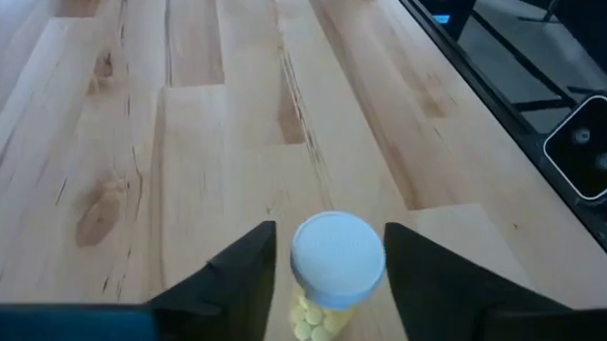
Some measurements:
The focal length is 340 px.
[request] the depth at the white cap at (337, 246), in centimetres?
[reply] 9.5
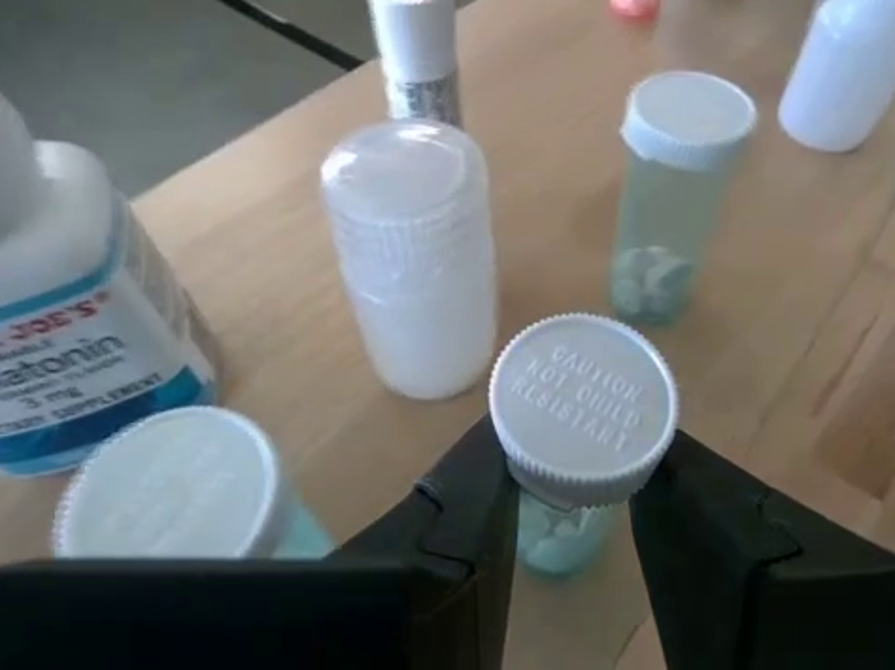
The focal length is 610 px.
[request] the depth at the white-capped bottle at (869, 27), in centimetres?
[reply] 18.4
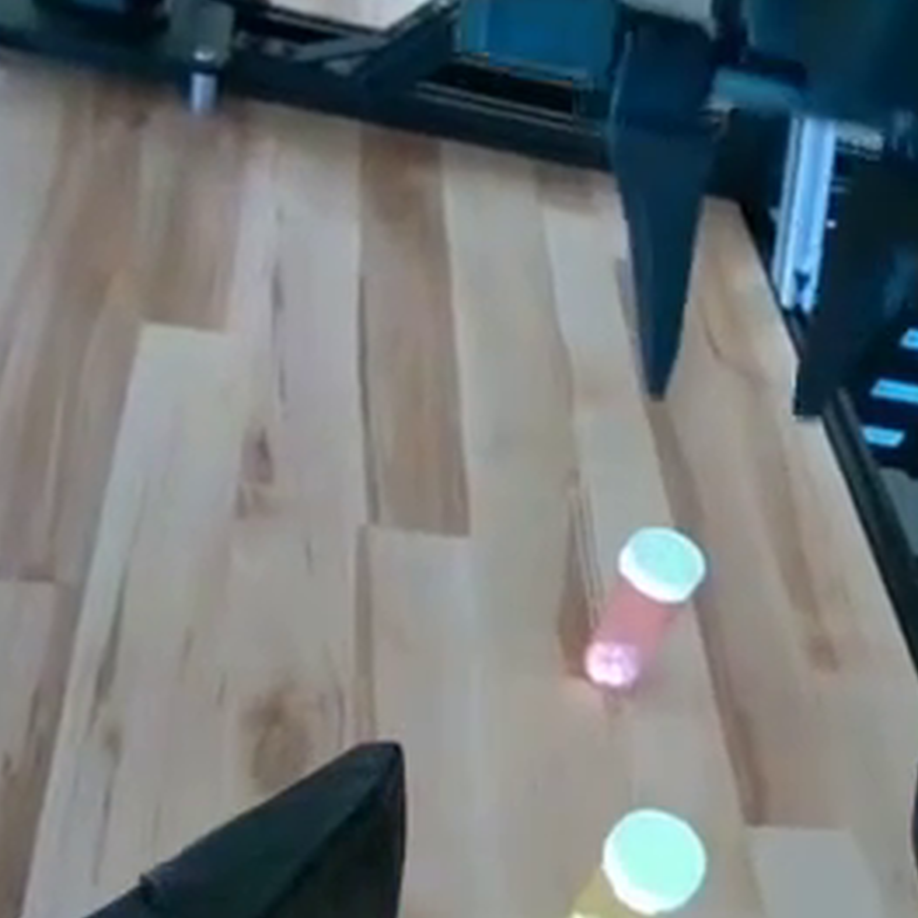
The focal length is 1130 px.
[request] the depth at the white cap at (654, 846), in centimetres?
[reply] 29.9
